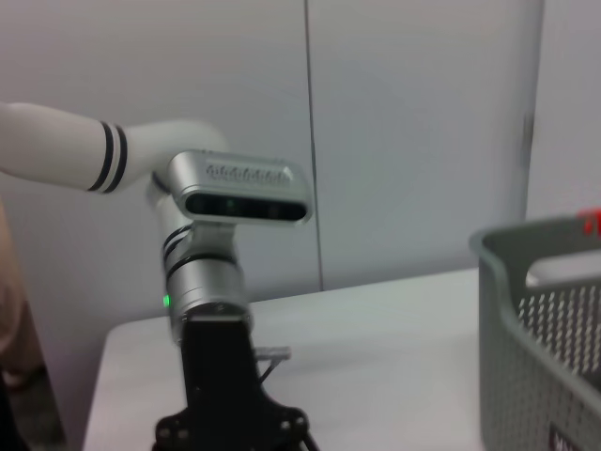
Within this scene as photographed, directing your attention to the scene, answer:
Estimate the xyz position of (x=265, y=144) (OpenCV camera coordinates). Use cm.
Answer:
(-5.4, -10.9, 74.0)

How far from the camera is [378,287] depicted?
800mm

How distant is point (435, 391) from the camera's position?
1.893ft

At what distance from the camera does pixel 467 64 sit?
756 mm

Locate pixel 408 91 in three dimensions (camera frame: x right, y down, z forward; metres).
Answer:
(0.134, -0.180, 0.754)

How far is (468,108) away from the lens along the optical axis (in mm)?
779

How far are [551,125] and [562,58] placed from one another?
0.085 m

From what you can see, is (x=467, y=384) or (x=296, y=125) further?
(x=296, y=125)

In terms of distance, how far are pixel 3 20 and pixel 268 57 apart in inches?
11.60

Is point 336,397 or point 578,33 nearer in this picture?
point 336,397

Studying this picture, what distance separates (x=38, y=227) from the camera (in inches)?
28.05

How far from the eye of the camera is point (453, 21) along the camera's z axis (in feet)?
2.397

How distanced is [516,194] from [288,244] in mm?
343

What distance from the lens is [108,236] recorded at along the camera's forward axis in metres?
0.736

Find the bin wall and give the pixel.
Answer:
(544,348)

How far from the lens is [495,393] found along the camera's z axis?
1.465ft

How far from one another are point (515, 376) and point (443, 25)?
0.487 metres

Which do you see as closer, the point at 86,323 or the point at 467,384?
the point at 467,384
